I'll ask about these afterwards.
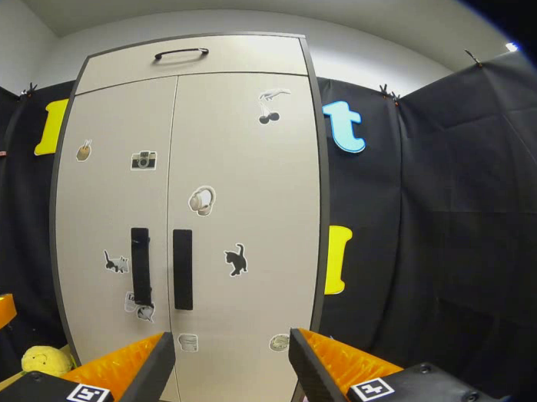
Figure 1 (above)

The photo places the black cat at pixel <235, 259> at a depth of 387 millimeters.
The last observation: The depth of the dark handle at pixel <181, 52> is 427 millimeters.
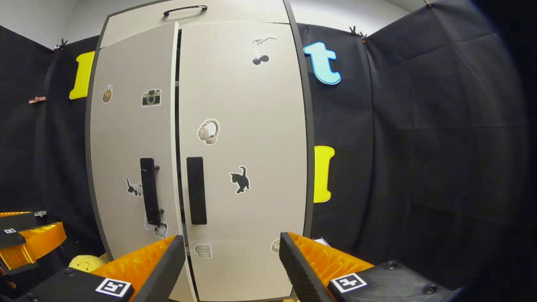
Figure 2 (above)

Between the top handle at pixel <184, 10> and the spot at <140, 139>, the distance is 400 millimeters.
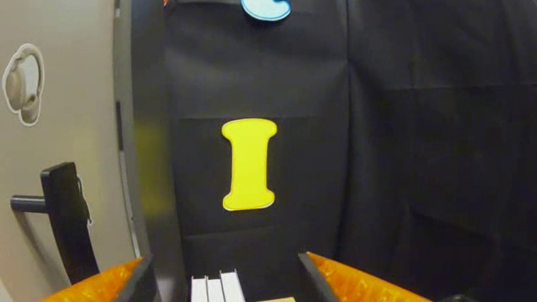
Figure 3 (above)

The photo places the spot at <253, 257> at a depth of 981 millimeters.
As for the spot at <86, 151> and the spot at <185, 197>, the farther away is the spot at <185, 197>.
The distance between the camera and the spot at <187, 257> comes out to 921 millimeters.
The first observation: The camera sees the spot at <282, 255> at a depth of 397 millimeters.
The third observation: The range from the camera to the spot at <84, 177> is 210 millimeters.
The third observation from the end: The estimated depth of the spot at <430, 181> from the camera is 918 millimeters.
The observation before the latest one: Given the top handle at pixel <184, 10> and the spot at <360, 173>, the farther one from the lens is the spot at <360, 173>.
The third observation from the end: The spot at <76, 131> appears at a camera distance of 375 millimeters.
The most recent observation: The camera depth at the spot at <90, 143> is 229 millimeters.
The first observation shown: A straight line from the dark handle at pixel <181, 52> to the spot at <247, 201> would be 409 millimeters long.
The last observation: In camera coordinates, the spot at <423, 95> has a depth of 724 millimeters.
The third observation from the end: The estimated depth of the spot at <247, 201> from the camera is 399 millimeters.
